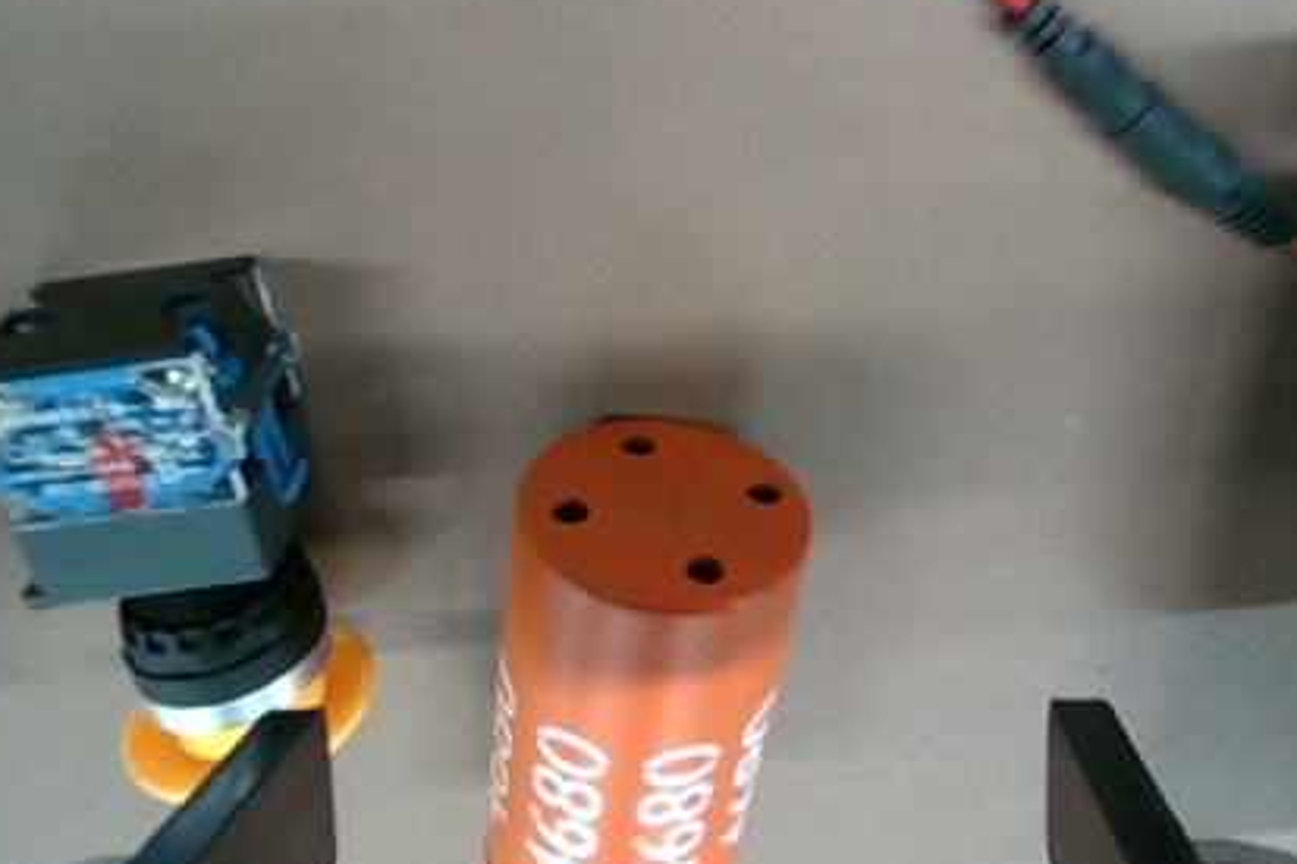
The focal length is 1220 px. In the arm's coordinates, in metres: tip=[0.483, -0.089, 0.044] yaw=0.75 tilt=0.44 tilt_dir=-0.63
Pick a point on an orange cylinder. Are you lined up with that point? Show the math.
Orange cylinder: at (651, 730)
Going straight down, the gripper lands at: (693, 668)
Gap right in the image ≈ -0.007 m
Gap up in the image ≈ -0.012 m
Image right, in the arm's axes = (cos(yaw), sin(yaw)) = (cos(0.75), sin(0.75)) = (0.732, 0.682)
Image up, in the arm's axes = (-sin(yaw), cos(yaw)) = (-0.682, 0.732)
Move = gap right * image right + gap up * image up = -0.007 * (0.732, 0.682) + (-0.012) * (-0.682, 0.732) = (0.003, -0.014) m
Target = tip + move = (0.483, -0.089) + (0.003, -0.014) = (0.486, -0.103) m
Length of the move = sqrt(0.003^2 + (-0.014)^2) = 0.014 m
Lined up (within 0.02 m)? 0.014 < 0.02, so yes
